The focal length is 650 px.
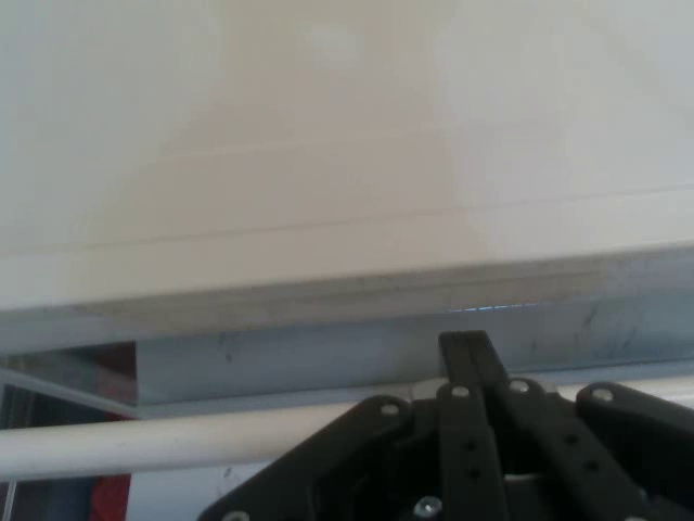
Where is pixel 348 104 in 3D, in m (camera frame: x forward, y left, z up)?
(0.252, 0.000, 0.060)

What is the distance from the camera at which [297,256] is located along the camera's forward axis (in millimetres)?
234

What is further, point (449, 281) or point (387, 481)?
point (449, 281)

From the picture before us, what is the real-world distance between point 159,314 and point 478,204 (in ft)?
0.408

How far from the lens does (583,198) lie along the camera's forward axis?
233mm

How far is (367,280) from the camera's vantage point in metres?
0.234

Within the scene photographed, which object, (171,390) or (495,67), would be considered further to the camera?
(171,390)

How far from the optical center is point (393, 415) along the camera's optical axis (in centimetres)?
13.0

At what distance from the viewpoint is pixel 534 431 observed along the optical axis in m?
0.116

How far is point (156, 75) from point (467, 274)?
0.145 metres

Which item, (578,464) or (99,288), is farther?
(99,288)

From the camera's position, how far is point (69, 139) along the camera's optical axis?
0.256m

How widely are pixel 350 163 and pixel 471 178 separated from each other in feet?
0.146

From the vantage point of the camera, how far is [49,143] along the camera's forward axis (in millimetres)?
256

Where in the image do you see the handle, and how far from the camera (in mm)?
(172, 440), 226 mm

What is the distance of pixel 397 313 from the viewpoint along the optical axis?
10.19 inches

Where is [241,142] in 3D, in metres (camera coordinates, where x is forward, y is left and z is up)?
(0.250, 0.041, 0.045)

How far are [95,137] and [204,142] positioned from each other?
4.3 cm
